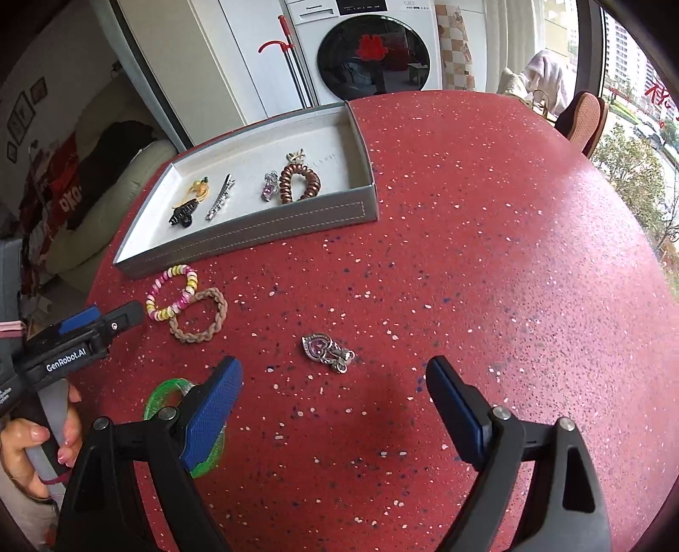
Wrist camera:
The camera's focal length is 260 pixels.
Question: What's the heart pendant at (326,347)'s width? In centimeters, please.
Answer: 1.6 centimeters

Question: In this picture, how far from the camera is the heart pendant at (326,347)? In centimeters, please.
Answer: 15.3 centimeters

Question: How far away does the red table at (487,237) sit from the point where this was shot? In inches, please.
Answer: 6.8 inches

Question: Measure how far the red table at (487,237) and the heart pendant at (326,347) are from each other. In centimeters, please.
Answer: 14.4 centimeters

